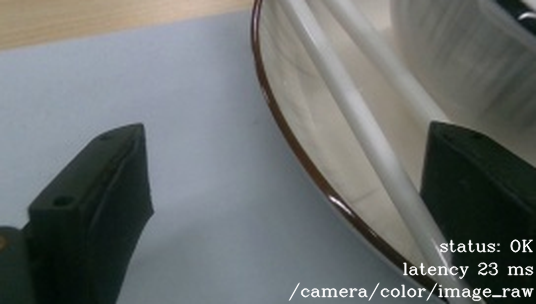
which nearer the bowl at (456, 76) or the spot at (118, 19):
The bowl at (456, 76)
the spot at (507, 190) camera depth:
6.9 cm
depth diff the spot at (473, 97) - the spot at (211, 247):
-2.3 cm
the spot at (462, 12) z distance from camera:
8.9 cm
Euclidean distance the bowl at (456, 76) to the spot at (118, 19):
15.7 cm
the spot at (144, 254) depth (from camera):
11.6 cm
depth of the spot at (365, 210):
12.5 cm
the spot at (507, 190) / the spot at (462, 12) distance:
4.0 cm
